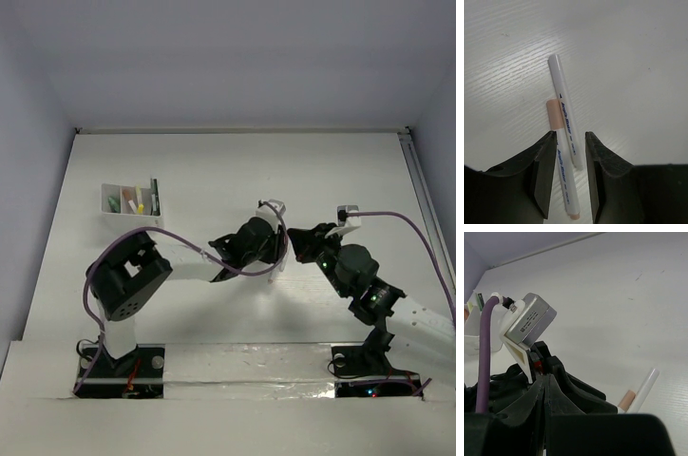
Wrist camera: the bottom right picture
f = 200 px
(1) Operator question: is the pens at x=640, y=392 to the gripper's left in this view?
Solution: Nope.
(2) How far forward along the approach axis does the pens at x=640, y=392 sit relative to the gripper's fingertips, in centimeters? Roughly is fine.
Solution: 6
